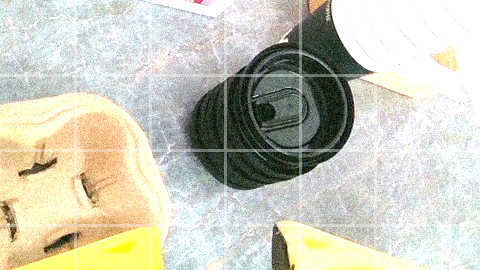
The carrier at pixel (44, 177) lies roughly seventeen centimetres from the fingertips.
